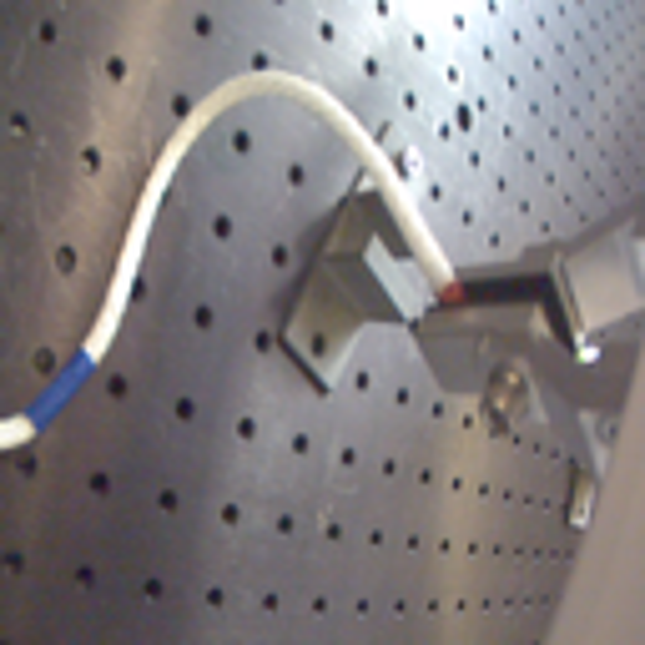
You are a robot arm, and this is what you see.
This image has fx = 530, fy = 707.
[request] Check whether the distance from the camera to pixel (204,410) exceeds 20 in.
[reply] no
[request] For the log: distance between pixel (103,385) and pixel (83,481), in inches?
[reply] 1.0 in
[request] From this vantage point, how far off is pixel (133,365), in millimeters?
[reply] 165 mm
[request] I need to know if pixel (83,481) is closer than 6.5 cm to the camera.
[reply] no
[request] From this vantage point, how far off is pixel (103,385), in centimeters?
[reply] 15.9 cm
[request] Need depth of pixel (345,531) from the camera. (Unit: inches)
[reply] 8.7 in
